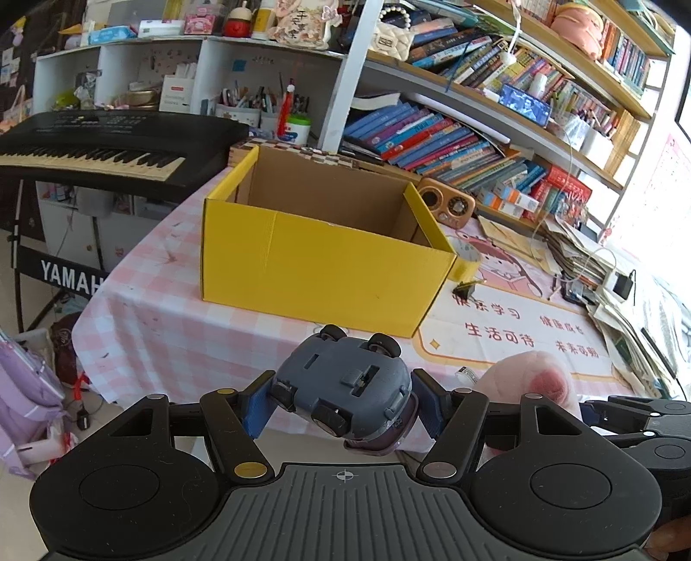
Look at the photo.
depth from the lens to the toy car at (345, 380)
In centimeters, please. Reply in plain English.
From the viewpoint of this photo, the toy car at (345, 380) is 11.3 cm away.

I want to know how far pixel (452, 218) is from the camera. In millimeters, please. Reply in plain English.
Measured from the camera, pixel (452, 218) is 686 mm away.

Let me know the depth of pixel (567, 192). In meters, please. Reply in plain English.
From the viewpoint of this photo, pixel (567, 192) is 0.858 m away.

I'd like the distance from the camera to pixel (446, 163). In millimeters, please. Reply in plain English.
From the viewpoint of this photo, pixel (446, 163) is 837 mm away.

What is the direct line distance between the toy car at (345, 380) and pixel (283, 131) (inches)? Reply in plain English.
The distance from the toy car at (345, 380) to pixel (283, 131) is 30.8 in.

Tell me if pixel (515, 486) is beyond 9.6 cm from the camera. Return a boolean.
False

